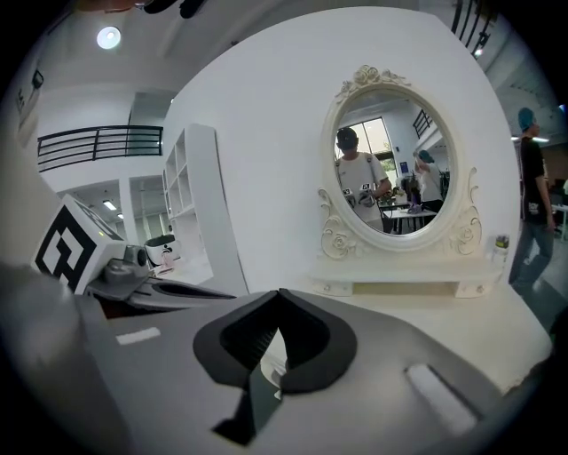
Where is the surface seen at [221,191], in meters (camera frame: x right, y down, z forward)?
(-0.470, -0.254, 0.950)

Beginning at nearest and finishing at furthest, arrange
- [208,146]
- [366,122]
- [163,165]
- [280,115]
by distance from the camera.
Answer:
1. [366,122]
2. [280,115]
3. [208,146]
4. [163,165]

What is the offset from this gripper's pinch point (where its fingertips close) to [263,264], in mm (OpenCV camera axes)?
(-127, 211, 762)

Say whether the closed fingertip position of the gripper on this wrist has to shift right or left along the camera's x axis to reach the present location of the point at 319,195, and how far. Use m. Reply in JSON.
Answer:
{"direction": "right", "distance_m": 0.152}

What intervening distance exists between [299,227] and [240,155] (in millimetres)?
597

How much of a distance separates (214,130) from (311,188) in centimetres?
98.8

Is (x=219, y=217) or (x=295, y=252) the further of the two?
(x=219, y=217)

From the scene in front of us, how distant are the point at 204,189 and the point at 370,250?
3.360ft

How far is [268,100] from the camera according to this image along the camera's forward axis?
0.57 metres

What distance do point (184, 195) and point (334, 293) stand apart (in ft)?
4.01

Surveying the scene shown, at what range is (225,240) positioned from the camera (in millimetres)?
955

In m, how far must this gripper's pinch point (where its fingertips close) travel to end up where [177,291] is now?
0.10

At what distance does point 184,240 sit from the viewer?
1261 millimetres

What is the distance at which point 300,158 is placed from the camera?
557 mm

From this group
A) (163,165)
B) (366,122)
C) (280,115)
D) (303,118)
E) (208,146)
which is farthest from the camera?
(163,165)

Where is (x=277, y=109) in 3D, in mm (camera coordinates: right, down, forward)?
(-30, -582, 554)

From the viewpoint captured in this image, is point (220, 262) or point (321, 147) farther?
point (220, 262)

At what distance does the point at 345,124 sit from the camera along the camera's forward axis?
16.39 inches

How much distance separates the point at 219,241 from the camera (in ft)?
2.99

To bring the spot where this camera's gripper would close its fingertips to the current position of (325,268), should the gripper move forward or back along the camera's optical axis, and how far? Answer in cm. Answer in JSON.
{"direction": "forward", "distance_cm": 40.7}

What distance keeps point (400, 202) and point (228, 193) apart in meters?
1.00

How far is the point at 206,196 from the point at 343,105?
93.6 centimetres

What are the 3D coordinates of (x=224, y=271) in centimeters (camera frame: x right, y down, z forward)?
(-43.2, 34.5, 91.8)

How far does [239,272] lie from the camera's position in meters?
1.02

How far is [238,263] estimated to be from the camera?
1023mm

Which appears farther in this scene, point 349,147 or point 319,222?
point 319,222

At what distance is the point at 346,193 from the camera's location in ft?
1.55
